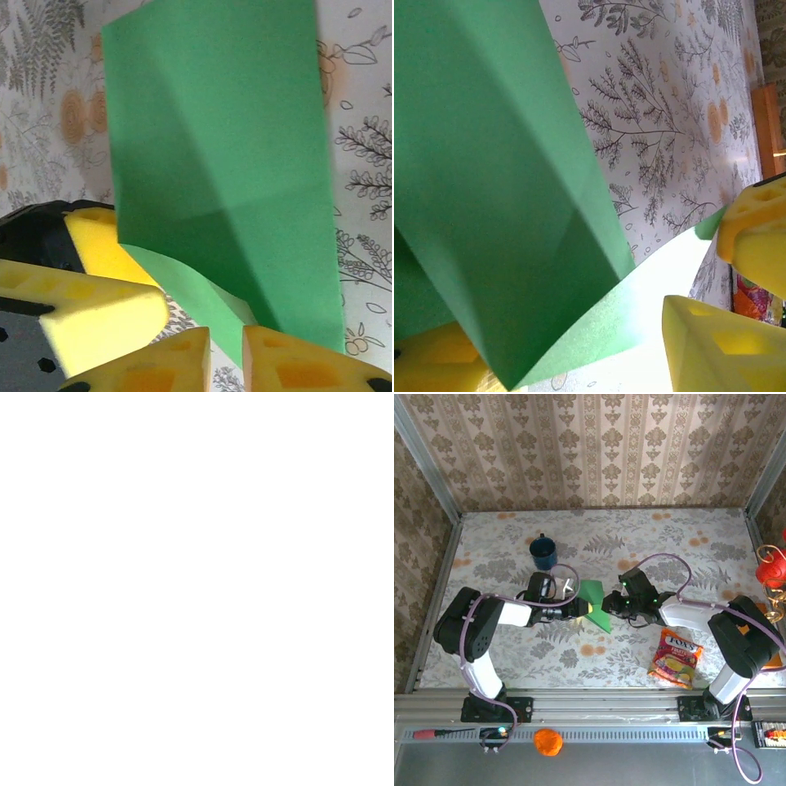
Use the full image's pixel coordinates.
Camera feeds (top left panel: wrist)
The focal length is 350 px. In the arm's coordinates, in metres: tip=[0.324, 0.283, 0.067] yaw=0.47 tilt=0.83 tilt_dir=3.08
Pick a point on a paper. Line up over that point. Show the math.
Paper: pixel (202, 296)
Spot straight below the gripper: (316, 299)
Error right in the image ≈ -0.044 m
Error up in the image ≈ -0.003 m
Image right, in the arm's axes = (cos(yaw), sin(yaw)) = (cos(0.47), sin(0.47)) = (0.892, 0.453)
Image up, in the arm's axes = (-sin(yaw), cos(yaw)) = (-0.453, 0.892)
Move = error right × image right + error up × image up = -0.044 × (0.892, 0.453) + (-0.003) × (-0.453, 0.892) = (-0.038, -0.023) m
Target = tip + move = (0.324, 0.283) + (-0.038, -0.023) = (0.286, 0.260) m
Length of the move = √((-0.038)² + (-0.023)²) = 0.044 m
Lined up already (within 0.02 m)? 0.044 ≥ 0.02, so no
